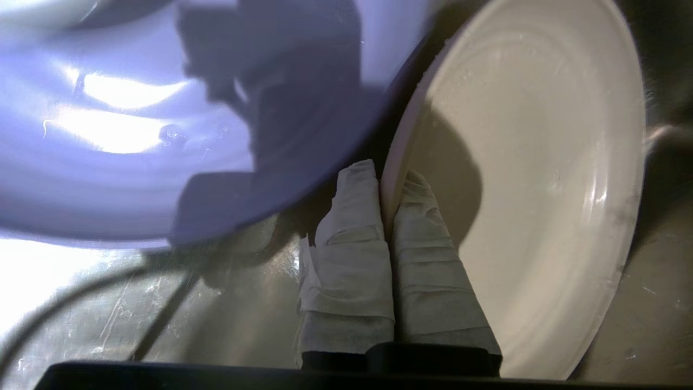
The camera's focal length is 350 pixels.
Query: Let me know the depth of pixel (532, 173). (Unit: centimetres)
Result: 17.6 centimetres, roughly.
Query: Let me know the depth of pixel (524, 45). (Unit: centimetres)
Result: 13.9 centimetres, roughly.
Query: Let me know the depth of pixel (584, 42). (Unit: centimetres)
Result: 14.8 centimetres, roughly.
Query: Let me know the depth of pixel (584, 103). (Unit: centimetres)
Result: 16.9 centimetres, roughly.
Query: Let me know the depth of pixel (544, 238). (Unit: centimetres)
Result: 19.0 centimetres, roughly.
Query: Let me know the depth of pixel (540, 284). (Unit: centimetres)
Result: 19.0 centimetres, roughly.
